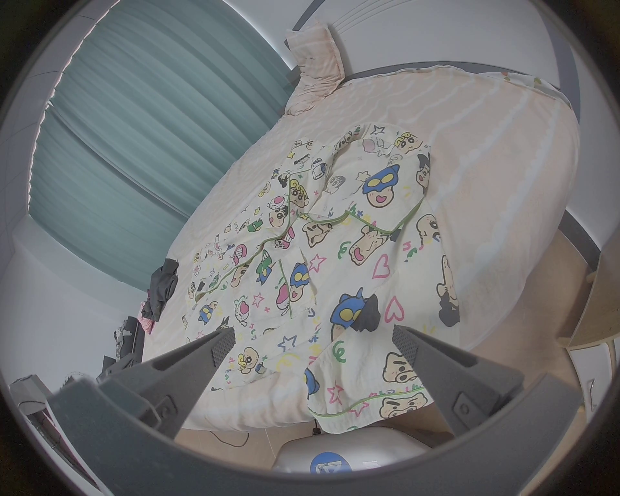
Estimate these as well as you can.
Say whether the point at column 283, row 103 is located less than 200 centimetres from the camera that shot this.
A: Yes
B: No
A: Yes
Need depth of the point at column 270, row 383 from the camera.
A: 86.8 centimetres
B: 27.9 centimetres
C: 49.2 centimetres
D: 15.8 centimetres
D: 15.8 centimetres
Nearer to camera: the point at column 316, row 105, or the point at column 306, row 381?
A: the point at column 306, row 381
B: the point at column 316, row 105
A: the point at column 306, row 381
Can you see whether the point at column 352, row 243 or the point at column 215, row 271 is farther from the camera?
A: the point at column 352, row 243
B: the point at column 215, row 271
B: the point at column 215, row 271
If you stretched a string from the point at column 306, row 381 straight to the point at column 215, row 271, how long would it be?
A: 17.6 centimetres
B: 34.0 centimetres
B: 34.0 centimetres
